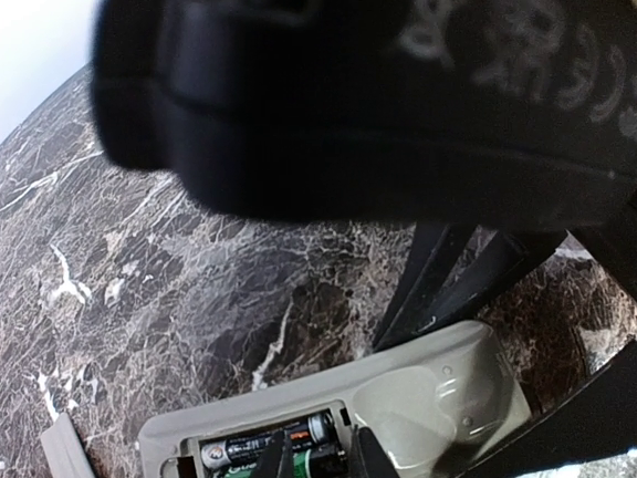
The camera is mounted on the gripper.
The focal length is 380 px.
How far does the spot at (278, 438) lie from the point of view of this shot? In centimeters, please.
8.9 centimeters.

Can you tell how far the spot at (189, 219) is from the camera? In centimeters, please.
19.3 centimeters.

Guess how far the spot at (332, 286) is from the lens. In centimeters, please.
15.5 centimeters.

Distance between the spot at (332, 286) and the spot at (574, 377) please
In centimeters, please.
10.4 centimeters.

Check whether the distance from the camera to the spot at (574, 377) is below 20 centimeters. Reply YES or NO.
YES.

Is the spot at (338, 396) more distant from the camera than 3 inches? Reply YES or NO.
YES.

